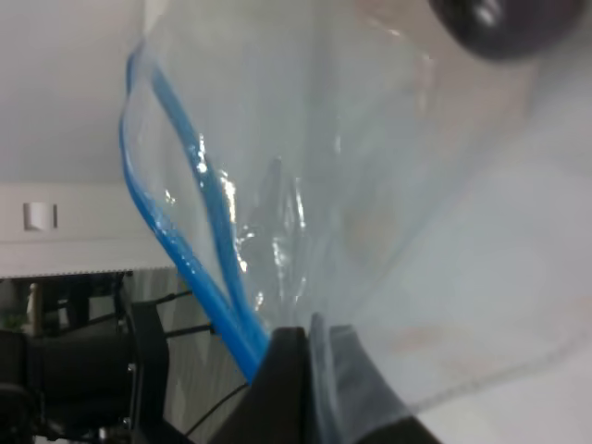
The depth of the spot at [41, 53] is 82 cm.
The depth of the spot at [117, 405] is 12 cm.
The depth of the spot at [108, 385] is 11 cm.
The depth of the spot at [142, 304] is 65 cm.
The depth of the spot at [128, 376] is 58 cm.
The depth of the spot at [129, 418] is 62 cm.
